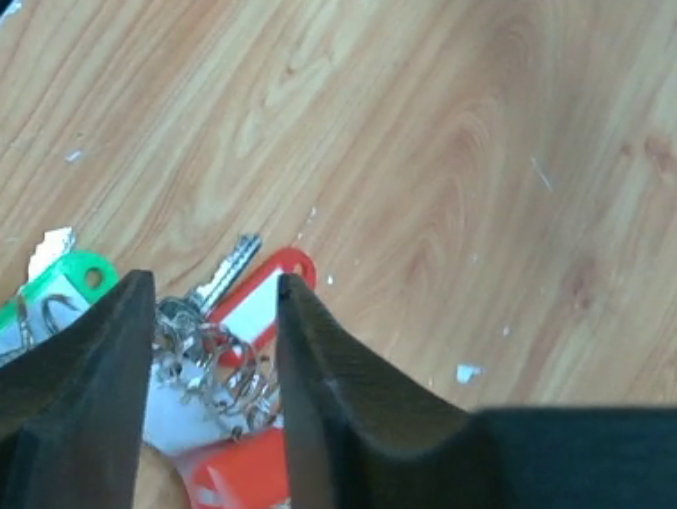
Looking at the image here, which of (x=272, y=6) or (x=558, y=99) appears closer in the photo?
(x=272, y=6)

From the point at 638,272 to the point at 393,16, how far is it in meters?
0.20

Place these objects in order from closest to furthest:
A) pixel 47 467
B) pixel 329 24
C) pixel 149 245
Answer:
pixel 47 467, pixel 149 245, pixel 329 24

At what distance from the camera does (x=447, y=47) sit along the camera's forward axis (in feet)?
0.90

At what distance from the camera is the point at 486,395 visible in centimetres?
31.6

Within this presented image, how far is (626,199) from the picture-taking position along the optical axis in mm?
366

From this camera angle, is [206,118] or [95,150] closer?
[95,150]

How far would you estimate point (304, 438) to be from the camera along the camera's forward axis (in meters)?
0.10

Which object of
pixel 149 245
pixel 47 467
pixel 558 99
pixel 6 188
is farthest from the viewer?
pixel 558 99

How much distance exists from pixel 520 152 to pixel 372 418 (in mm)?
253

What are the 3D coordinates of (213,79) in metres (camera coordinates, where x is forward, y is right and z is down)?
(0.213, -0.039, -0.055)

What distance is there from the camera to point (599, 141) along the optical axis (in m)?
0.35

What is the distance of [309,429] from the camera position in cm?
9.7

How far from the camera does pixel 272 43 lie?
22.5 cm

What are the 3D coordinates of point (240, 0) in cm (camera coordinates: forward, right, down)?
(21.5, -3.1, -8.1)

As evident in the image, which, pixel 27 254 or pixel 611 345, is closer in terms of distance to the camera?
pixel 27 254

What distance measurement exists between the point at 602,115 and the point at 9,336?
0.934 feet

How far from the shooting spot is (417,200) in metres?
0.28

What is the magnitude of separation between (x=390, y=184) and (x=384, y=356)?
6.6 cm

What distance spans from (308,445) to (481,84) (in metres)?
0.22

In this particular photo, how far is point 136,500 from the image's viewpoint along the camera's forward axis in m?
0.22

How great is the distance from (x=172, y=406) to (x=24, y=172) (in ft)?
0.28

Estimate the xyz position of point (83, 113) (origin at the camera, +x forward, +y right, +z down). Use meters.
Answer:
(0.189, -0.073, -0.040)
